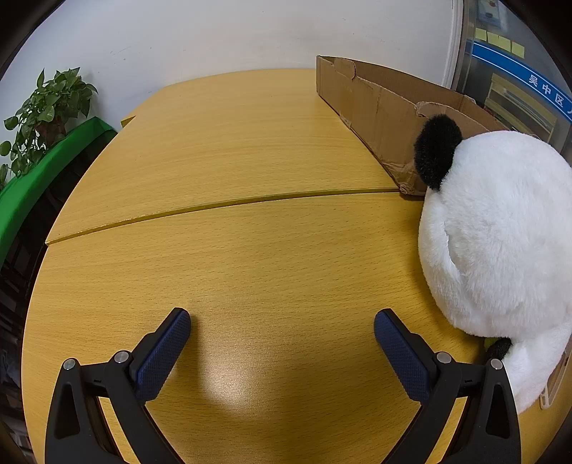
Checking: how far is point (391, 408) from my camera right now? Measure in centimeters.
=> about 8.4 cm
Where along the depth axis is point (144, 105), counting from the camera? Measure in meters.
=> about 0.429 m
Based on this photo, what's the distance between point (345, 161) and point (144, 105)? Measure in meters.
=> about 0.592 m
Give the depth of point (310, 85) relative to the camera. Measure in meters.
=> about 0.440 m
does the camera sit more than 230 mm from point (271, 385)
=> no
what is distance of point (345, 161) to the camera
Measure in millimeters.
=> about 210 mm
